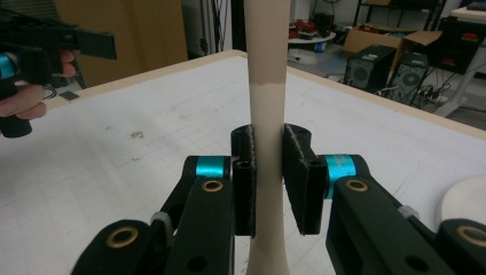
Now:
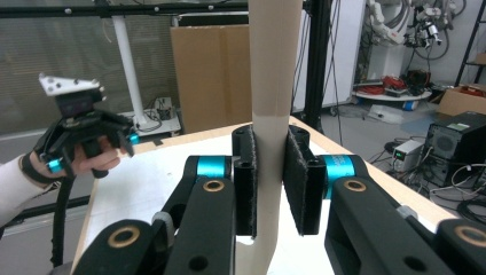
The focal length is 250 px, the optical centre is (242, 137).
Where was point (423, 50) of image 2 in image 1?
out of view
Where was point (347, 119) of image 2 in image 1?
hidden
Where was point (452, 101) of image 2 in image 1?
[354, 39]
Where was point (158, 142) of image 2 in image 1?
[72, 95]
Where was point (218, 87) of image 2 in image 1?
[126, 38]
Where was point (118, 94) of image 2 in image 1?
out of view
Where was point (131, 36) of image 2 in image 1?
out of view
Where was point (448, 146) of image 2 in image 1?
[363, 76]
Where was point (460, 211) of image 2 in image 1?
hidden
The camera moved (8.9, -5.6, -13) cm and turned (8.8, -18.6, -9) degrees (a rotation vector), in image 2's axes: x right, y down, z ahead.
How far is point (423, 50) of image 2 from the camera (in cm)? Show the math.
Match in image 1: out of view, so can't triangulate
Depth by eye ≈ 271.2 cm
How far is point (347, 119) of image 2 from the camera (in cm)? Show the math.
Match in image 1: hidden, so can't triangulate
Depth by eye ≈ 239.1 cm
